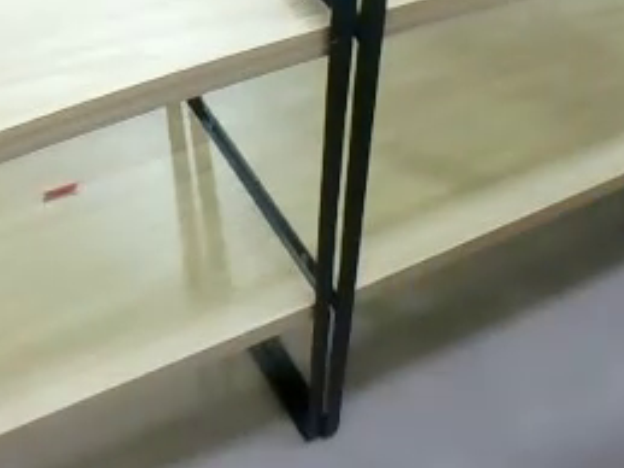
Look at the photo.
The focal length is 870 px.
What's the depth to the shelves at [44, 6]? Approx. 333 mm.
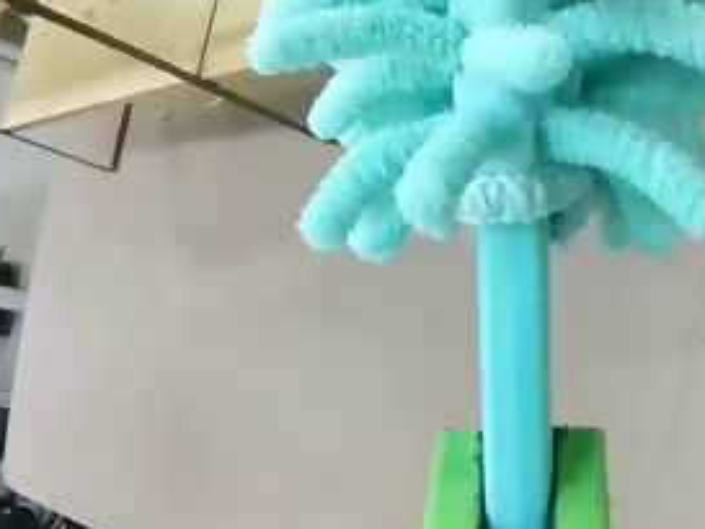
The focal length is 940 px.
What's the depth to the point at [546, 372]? Approx. 121 mm.
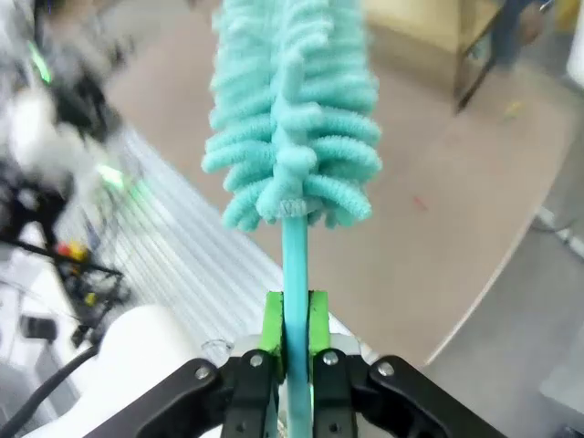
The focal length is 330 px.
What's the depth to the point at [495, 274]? Approx. 446 mm.
